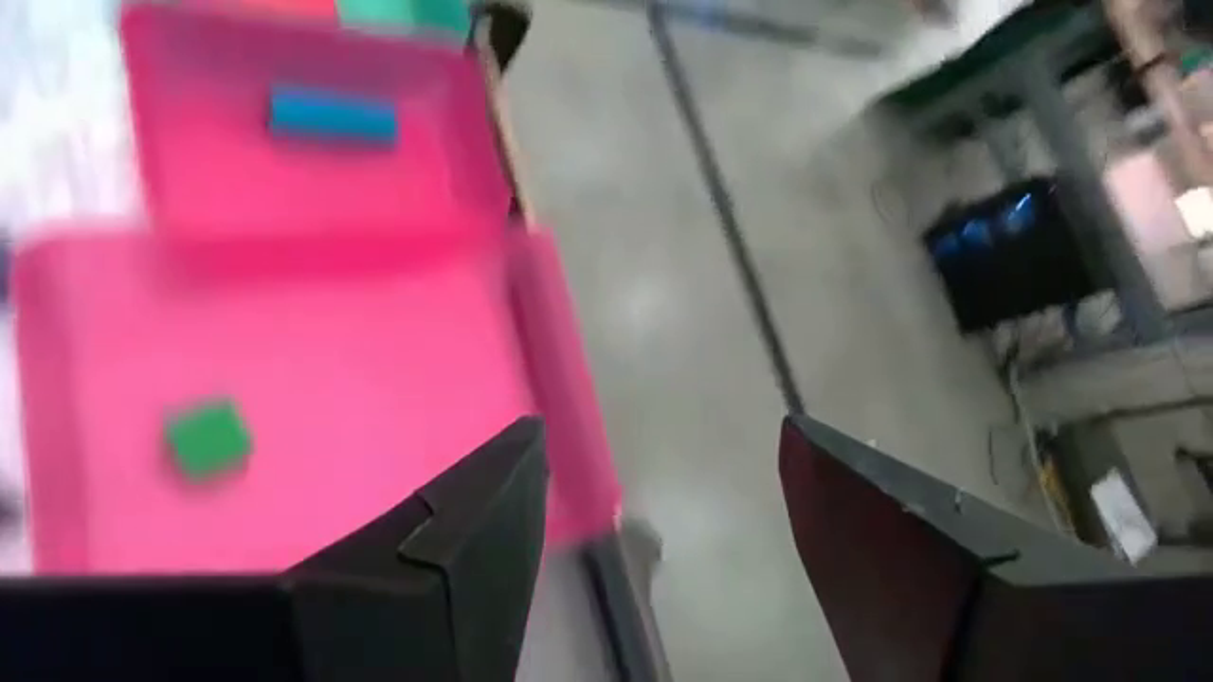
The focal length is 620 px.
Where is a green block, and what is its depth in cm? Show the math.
Location: (209, 434)
Edges: (194, 407), (221, 470)
Size in the image = sqrt((221 - 194)^2 + (470 - 407)^2) = 69 px
True size: about 3.3 cm
Distance from the camera = focal length * true size / size in the image = 620 * 3.3 / 69 = 29.7 cm
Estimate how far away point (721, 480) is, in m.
1.471
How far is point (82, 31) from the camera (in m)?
0.344
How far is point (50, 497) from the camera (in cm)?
25.0
